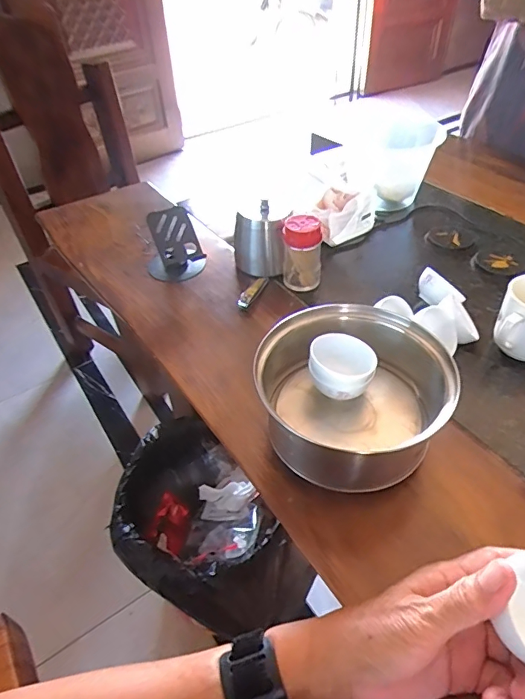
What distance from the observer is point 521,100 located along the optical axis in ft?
2.852

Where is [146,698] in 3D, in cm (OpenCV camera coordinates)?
(-7.0, 21.0, 27.7)

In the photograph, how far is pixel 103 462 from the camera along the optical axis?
121.3cm

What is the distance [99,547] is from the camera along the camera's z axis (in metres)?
1.064

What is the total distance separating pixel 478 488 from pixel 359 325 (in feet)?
0.573

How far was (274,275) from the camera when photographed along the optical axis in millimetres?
649

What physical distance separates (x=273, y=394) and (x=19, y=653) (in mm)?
325

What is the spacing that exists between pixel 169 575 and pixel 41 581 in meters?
0.537

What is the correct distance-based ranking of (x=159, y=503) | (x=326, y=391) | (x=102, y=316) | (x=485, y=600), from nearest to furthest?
(x=485, y=600) → (x=326, y=391) → (x=159, y=503) → (x=102, y=316)

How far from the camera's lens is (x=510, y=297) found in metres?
0.505

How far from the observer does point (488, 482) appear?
0.406 m

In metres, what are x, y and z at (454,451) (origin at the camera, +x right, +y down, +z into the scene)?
(0.175, 0.093, 0.422)

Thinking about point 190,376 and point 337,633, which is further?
point 190,376

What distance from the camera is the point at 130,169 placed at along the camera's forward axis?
1.525m

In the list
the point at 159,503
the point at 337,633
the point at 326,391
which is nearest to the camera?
the point at 337,633

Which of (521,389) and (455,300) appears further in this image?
(455,300)

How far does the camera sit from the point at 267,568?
0.717 meters

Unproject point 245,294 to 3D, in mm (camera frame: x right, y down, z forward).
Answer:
(-21, -71, 592)

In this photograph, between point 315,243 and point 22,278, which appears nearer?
point 315,243

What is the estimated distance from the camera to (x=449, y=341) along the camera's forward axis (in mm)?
512

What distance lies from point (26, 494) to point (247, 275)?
883 mm

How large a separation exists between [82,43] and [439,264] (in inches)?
94.38

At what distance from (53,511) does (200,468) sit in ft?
1.663
